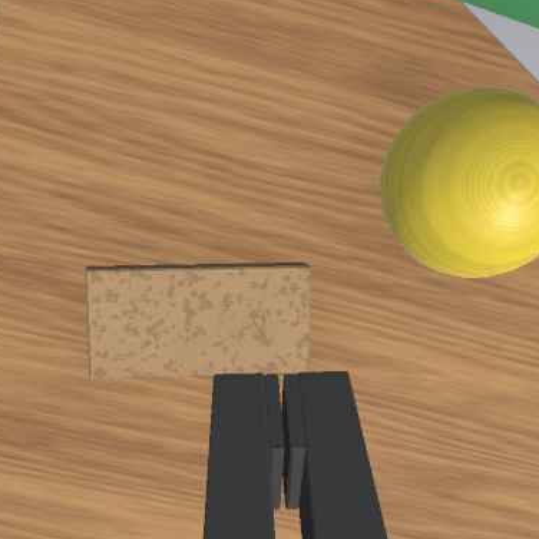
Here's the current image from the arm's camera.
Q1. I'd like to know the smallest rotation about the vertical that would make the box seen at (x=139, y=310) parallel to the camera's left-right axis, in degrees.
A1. 0 degrees

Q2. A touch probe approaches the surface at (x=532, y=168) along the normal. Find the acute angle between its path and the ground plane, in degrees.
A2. 80 degrees

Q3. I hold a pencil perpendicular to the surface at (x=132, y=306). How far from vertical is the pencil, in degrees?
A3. 0 degrees

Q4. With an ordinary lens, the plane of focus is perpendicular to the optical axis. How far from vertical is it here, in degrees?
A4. 79 degrees

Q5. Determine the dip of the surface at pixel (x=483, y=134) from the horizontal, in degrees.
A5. 36 degrees

